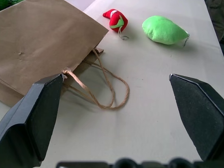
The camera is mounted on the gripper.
Q1. For a 0.11m opening, is the green toy @ x=163, y=29 narrow enough?
A1. yes

Q2. How far away does the bag @ x=31, y=50 sit from the point where this was shot, in meters? Digits only.
A2. 0.25

Q3. what length is the green toy @ x=163, y=29
Give it in meters. Digits only.
A3. 0.11

